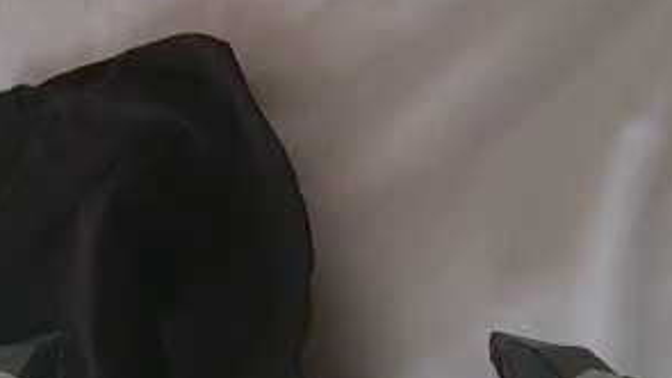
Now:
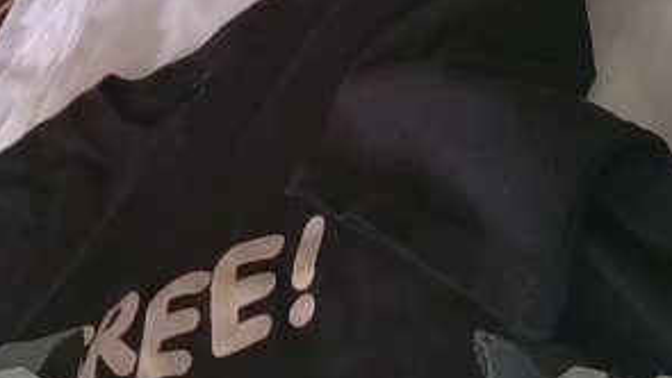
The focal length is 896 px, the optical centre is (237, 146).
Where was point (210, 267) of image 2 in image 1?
out of view
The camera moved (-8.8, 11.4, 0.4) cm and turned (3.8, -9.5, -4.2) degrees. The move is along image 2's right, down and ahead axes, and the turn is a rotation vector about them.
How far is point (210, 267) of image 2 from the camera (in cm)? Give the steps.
Match in image 1: out of view, so can't triangulate
Depth by eye ~ 39.8 cm
